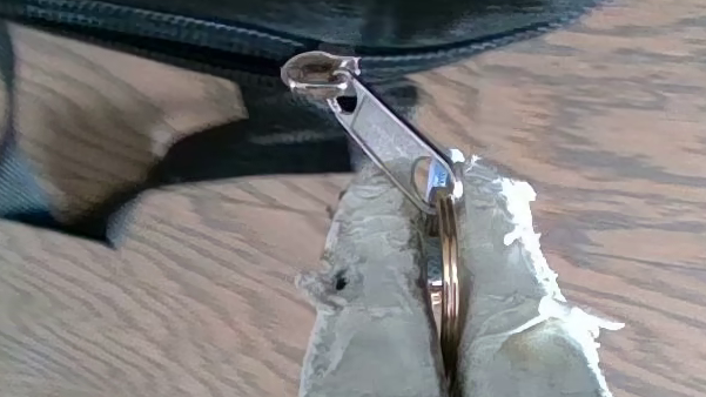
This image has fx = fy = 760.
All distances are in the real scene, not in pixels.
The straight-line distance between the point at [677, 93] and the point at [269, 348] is 0.22 m.
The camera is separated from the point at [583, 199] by 0.29 m.
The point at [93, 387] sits 0.42 m from the camera.
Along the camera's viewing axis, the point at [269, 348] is 0.37 m out.
